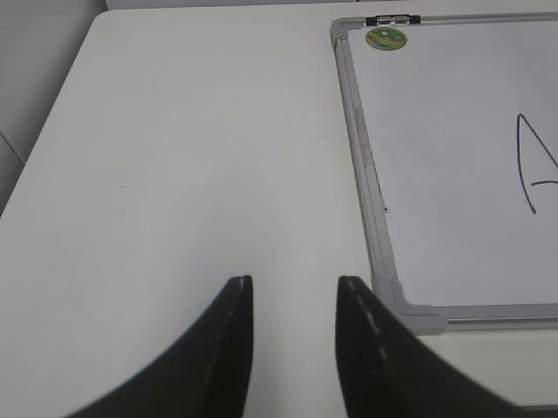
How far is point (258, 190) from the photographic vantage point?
43.8 cm

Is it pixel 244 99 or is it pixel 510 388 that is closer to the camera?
pixel 510 388

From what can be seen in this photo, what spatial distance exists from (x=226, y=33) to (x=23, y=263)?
40.7 centimetres

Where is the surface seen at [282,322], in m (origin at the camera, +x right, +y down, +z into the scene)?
(0.003, 0.104, 0.350)

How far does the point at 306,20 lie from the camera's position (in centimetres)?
64.1

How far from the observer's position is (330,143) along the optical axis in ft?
1.571

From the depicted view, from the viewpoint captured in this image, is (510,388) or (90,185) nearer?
(510,388)

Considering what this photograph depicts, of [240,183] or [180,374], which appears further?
[240,183]

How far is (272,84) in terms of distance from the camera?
21.55 inches

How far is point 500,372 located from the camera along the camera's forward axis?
1.063 ft

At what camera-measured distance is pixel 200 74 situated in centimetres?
56.2

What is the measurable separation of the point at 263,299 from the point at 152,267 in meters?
0.105

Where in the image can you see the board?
(454, 165)

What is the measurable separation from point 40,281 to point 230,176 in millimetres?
198

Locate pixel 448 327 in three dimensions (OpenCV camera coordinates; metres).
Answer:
(0.135, 0.106, 0.344)

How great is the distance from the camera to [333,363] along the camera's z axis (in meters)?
0.329

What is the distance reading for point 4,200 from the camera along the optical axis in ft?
1.571

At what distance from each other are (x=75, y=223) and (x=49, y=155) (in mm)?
107
